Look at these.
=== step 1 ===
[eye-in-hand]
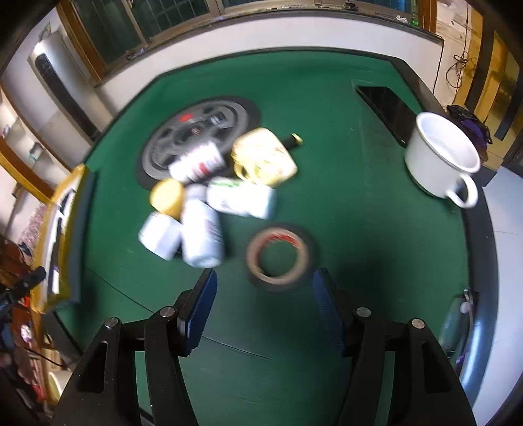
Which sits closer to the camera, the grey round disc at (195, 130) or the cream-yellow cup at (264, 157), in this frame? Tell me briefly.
Should be the cream-yellow cup.

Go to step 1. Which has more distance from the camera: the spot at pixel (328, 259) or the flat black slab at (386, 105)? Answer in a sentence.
The flat black slab at (386, 105) is farther.

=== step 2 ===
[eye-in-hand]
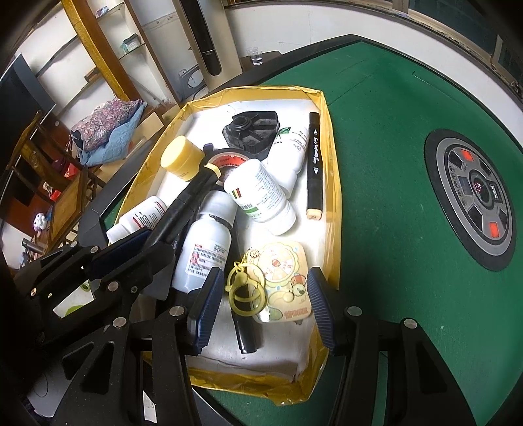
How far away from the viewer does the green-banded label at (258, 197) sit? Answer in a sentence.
I'd say 5.3 inches.

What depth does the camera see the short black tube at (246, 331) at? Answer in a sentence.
Its depth is about 5.1 inches.

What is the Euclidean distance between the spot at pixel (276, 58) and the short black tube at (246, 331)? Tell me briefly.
About 18.0 inches apart.

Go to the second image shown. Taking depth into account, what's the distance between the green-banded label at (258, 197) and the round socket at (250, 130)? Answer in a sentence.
The distance is about 3.9 inches.

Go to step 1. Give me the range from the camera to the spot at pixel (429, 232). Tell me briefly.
Estimated at 6.2 inches.

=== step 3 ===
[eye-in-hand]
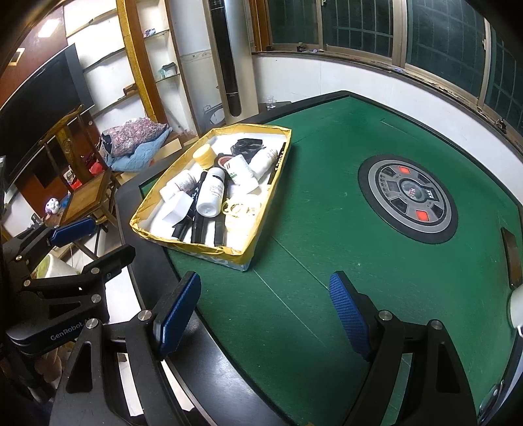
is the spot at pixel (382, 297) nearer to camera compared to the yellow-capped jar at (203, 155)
Yes

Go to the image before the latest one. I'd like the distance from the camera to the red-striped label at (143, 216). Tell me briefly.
5.8 inches or so.

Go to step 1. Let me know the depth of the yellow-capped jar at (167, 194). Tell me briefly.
7.8 inches.

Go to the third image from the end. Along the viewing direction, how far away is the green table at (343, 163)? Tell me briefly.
8.3 inches from the camera.

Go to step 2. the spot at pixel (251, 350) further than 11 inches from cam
No

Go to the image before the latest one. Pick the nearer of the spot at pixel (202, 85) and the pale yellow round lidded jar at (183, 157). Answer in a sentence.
That's the pale yellow round lidded jar at (183, 157).

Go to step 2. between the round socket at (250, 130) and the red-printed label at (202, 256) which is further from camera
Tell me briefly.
The round socket, I'd say.

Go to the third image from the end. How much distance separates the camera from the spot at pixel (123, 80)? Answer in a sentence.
It's roughly 41.8 inches from the lens.

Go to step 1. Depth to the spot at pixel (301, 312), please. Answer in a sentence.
It's 6.1 inches away.

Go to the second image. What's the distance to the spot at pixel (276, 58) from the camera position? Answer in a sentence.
The spot at pixel (276, 58) sits about 12.4 inches away.

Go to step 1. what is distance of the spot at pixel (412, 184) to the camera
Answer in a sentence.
The spot at pixel (412, 184) sits about 7.2 inches away.

